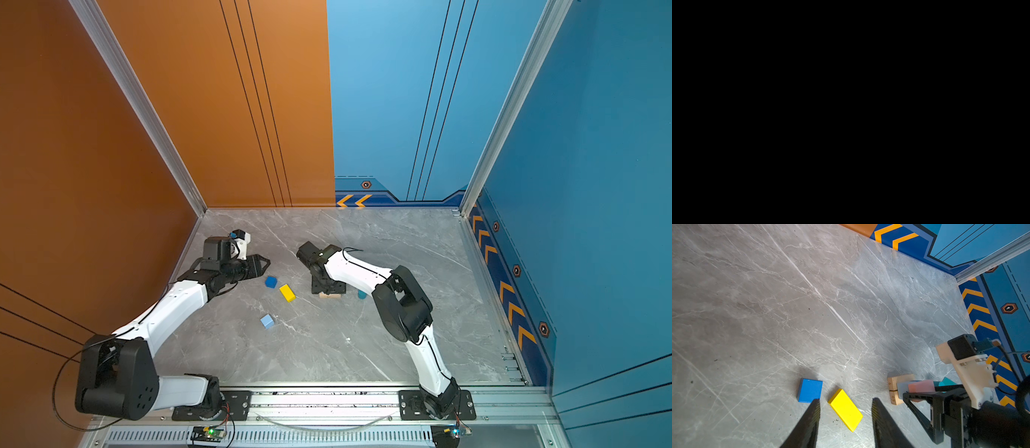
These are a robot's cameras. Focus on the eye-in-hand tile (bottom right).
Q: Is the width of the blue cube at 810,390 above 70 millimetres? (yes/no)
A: no
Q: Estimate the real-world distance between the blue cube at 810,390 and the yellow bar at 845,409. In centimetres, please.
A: 7 centimetres
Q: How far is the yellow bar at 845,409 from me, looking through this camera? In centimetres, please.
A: 21 centimetres
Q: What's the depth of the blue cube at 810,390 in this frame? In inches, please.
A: 7 inches
